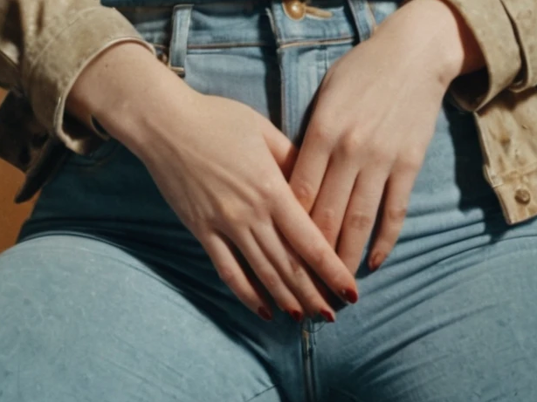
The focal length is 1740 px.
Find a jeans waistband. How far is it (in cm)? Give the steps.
Position in the image: (261, 20)
Edges: (138, 29), (397, 5)
Span in the image = √((397 - 138)² + (29 - 5)²) = 260 px
True span ≈ 19.0 cm
Depth = focal length × true span / span in the image = 1740 × 19.0 / 260 = 127.2 cm
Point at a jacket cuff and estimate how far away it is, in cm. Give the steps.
Position in the image: (69, 68)
Edges: (48, 129), (103, 8)
Span in the image = √((103 - 48)² + (129 - 8)²) = 133 px
True span ≈ 9.6 cm
Depth = focal length × true span / span in the image = 1740 × 9.6 / 133 = 125.6 cm
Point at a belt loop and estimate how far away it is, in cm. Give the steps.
Position in the image: (179, 37)
Edges: (179, 75), (182, 3)
Span in the image = √((182 - 179)² + (75 - 3)²) = 72 px
True span ≈ 5.3 cm
Depth = focal length × true span / span in the image = 1740 × 5.3 / 72 = 128.1 cm
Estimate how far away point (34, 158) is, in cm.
132.1
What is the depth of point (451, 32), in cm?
124.3
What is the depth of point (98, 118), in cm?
123.1
